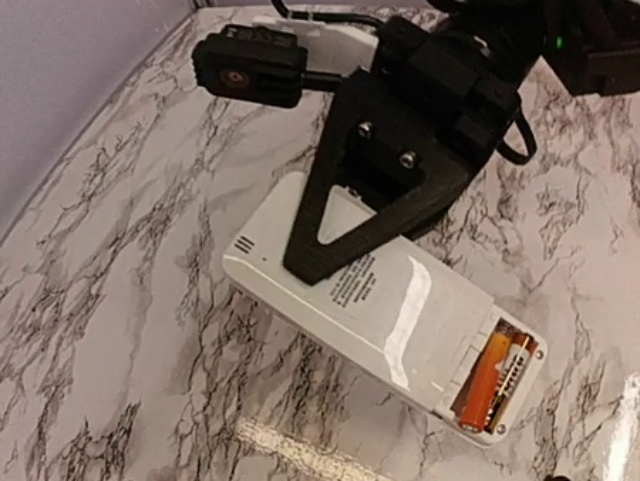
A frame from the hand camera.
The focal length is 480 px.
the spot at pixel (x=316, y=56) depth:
8.7 in.
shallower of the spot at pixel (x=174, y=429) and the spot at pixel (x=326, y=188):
The spot at pixel (x=326, y=188).
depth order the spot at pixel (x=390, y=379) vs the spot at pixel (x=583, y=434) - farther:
The spot at pixel (x=583, y=434).
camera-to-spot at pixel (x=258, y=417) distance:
12.8 in.
